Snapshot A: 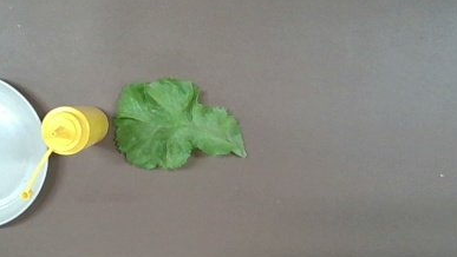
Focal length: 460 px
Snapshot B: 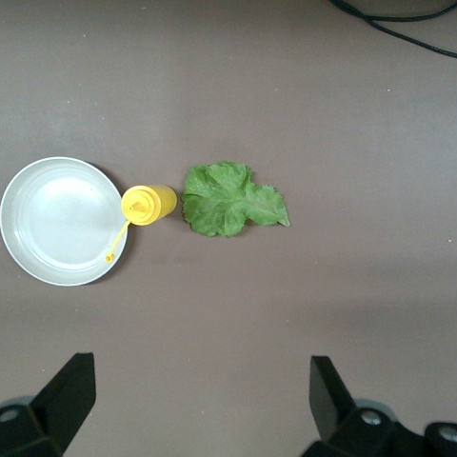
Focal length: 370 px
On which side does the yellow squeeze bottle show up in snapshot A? left
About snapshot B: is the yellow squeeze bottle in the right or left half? left
